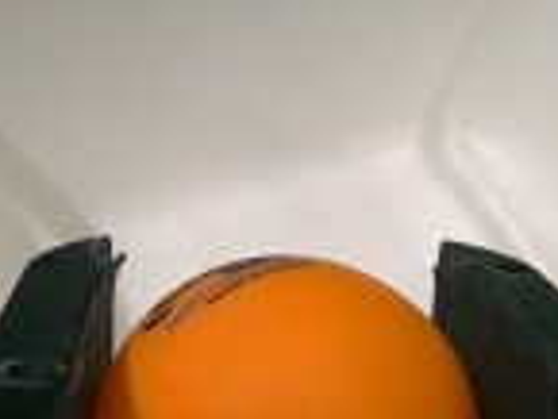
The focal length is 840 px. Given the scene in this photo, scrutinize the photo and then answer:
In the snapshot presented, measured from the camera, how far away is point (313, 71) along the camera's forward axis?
34.3 centimetres

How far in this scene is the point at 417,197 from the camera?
1.230 ft

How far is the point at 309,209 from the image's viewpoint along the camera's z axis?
36.8cm

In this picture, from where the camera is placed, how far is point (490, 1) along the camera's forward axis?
0.347 meters

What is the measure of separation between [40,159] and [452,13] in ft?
0.574

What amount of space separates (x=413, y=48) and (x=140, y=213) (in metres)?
0.133

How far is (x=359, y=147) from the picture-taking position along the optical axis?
0.380 metres

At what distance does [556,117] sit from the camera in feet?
1.141

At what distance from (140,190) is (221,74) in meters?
0.060

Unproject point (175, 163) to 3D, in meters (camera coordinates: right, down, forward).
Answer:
(-0.044, -0.019, 0.347)

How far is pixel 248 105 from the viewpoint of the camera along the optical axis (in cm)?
34.2

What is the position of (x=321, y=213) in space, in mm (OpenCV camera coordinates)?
(17, 2, 368)

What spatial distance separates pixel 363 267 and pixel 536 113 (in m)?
0.094

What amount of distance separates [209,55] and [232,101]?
0.026m

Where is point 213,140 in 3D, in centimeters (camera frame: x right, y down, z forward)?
(-2.8, -2.9, 34.7)

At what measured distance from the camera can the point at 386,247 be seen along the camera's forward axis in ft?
1.171

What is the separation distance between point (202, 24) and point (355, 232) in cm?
11.2

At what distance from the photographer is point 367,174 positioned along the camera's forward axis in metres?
0.380
